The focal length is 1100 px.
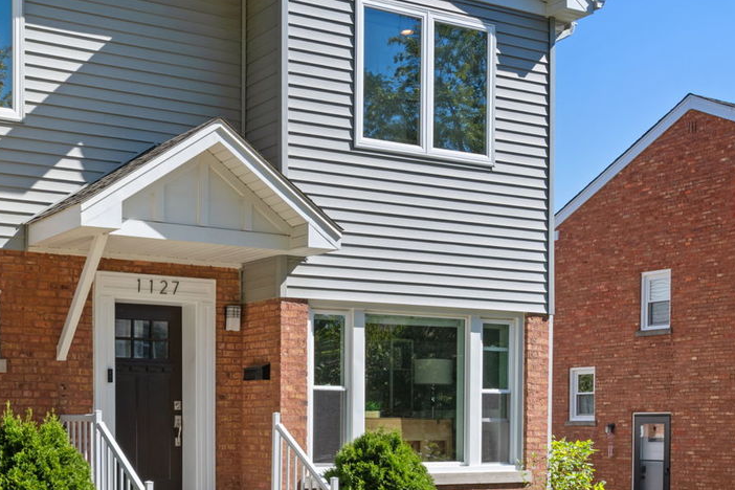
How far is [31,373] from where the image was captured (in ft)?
30.5

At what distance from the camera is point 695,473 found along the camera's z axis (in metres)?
19.6

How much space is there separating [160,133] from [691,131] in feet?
41.9

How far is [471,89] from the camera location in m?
12.1

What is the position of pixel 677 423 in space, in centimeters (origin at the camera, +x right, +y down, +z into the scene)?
(525, 306, 2004)

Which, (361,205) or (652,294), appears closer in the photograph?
(361,205)

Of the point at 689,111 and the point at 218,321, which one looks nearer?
the point at 218,321

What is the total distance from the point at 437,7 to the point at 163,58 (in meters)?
3.06

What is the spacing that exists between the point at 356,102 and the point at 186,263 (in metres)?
2.36

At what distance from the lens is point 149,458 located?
33.6ft

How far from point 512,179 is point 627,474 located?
10.3 metres

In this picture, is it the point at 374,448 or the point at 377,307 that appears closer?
the point at 374,448

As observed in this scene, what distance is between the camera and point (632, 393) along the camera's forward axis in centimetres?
2095

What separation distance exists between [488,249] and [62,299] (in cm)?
475

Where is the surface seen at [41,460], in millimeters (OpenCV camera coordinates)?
(-2288, 1519, 7541)

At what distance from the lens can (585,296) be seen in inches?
871

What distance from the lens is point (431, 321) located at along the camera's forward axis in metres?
11.8

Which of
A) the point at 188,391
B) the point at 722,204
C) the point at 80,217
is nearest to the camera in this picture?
the point at 80,217

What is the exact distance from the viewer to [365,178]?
1115cm

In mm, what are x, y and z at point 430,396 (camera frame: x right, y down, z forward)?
(635, 1575, 11750)

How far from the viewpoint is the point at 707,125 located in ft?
66.6

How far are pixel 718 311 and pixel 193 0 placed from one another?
12306mm

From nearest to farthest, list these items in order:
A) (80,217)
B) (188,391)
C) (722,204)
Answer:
(80,217) → (188,391) → (722,204)
